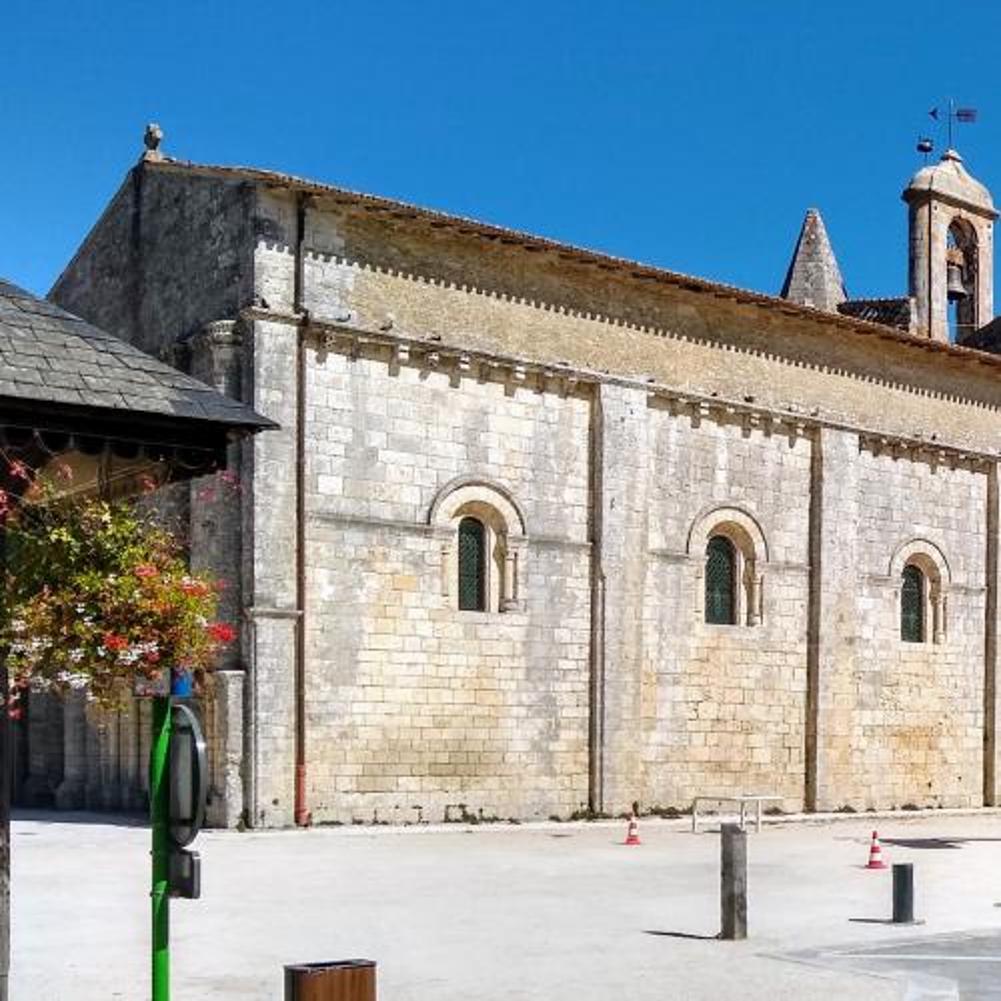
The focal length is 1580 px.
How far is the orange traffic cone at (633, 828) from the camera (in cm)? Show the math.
Edge pixels: (635, 814), (631, 846)
Real size ≈ 39.3 cm
Size in pixels = √((635 − 631)² + (846 − 814)²) = 32 px
Distance = focal length × real size / size in pixels = 1580 × 39.3 / 32 = 1940.4 cm
